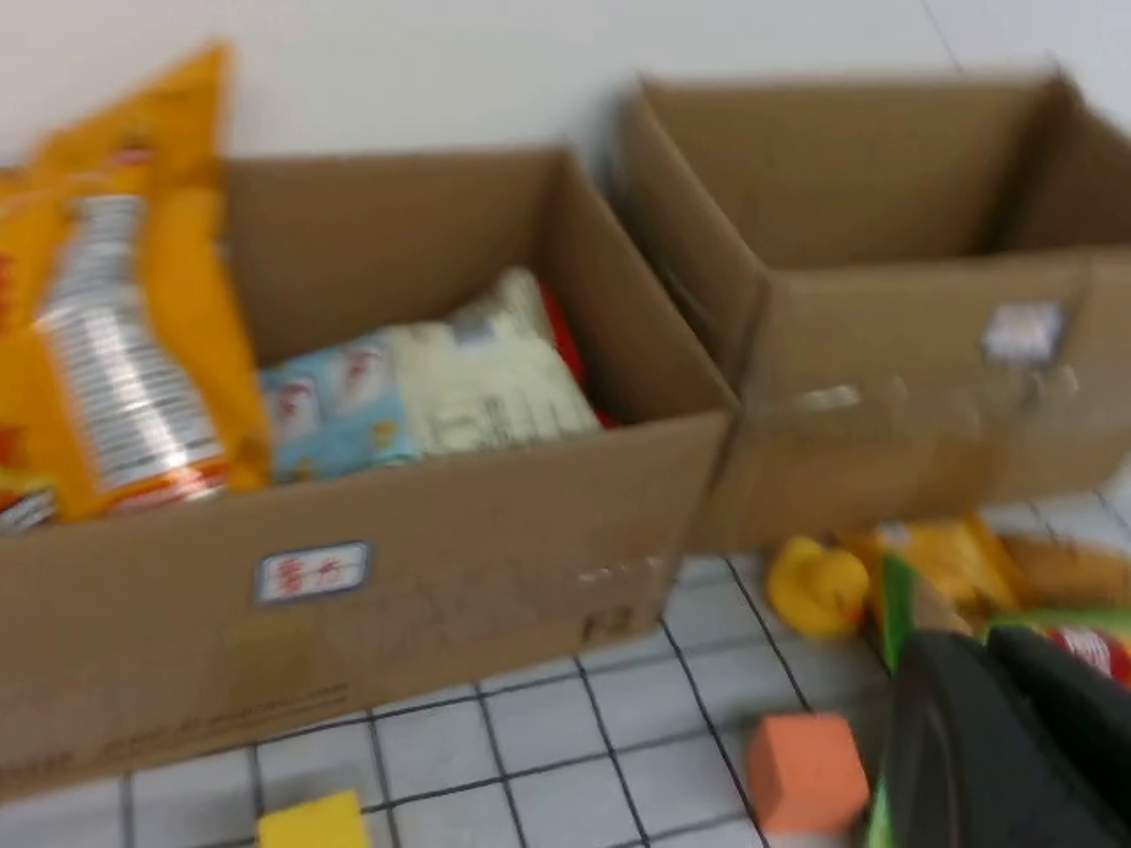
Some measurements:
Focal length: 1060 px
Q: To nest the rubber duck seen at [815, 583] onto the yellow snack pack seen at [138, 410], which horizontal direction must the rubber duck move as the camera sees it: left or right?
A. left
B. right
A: A.
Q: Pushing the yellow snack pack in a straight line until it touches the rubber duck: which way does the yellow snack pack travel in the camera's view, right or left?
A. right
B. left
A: A.
